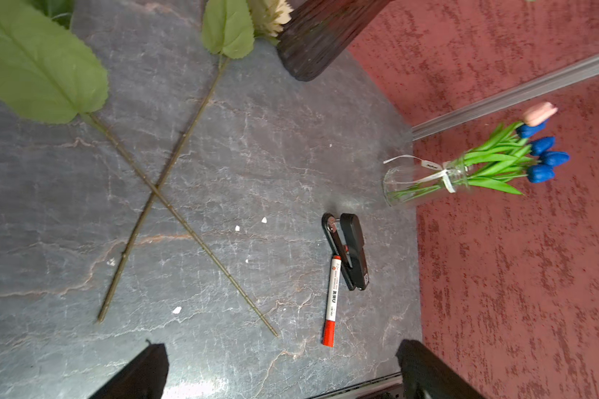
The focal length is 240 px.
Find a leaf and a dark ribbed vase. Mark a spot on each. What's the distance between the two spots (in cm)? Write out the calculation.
Leaf: at (227, 23), depth ≈ 32.5 cm
Dark ribbed vase: at (326, 23), depth ≈ 36.8 cm
Offset in the image plane ≈ 14.3 cm
Depth offset = 36.8 - 32.5 = 4.3 cm
Straight-line distance = √(offset in the image plane² + depth offset²) = √(14.3² + 4.3²) = 14.9 cm
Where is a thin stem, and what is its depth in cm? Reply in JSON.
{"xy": [222, 59], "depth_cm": 35.0}
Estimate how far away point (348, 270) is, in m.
0.47
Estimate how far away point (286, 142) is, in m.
0.42
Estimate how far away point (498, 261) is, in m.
0.66
